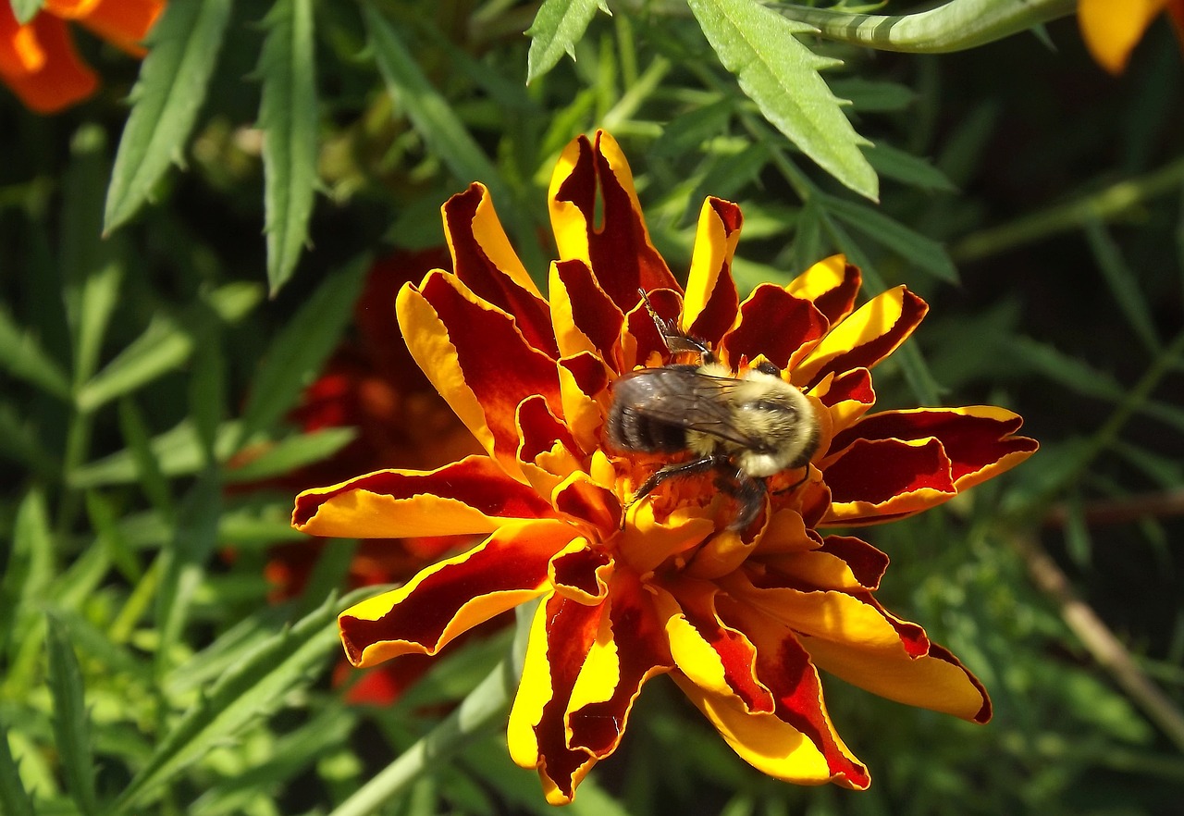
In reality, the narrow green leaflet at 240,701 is 5 millimetres wide.
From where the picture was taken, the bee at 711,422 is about 152 millimetres away.
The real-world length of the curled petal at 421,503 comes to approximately 18 millimetres.
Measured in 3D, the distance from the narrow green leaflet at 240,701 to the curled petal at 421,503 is 38 millimetres.
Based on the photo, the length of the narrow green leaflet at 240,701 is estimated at 27 millimetres.
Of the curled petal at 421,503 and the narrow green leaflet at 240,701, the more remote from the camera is the narrow green leaflet.
